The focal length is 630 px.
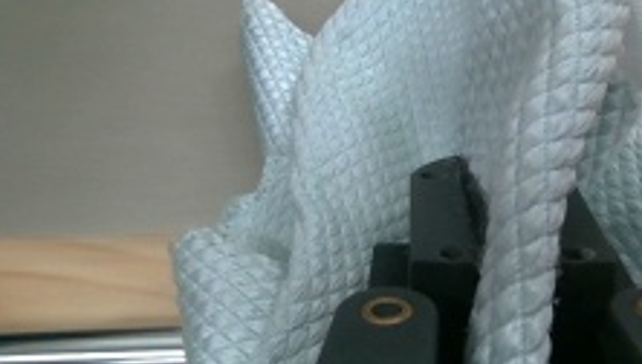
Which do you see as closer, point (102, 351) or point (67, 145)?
point (102, 351)

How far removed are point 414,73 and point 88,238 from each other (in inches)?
2.94

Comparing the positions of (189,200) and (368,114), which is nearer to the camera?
(368,114)

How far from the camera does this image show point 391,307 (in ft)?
0.239

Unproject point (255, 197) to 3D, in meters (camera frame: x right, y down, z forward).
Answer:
(-0.010, 0.003, 0.111)

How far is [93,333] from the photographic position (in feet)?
0.415

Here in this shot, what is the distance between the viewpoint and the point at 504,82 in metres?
0.090

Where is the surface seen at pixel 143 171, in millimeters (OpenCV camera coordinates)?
(-37, -2, 145)

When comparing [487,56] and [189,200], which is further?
[189,200]

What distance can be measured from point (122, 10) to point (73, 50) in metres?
0.017

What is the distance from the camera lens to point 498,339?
0.070 meters

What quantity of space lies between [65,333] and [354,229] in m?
0.064

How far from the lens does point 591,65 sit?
81mm

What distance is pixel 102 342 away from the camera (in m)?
0.125

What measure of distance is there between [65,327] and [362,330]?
8.0cm

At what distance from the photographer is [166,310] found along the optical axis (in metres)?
0.123

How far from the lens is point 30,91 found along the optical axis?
16.3 centimetres

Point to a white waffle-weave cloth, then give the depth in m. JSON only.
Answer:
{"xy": [519, 62], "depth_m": 0.088}
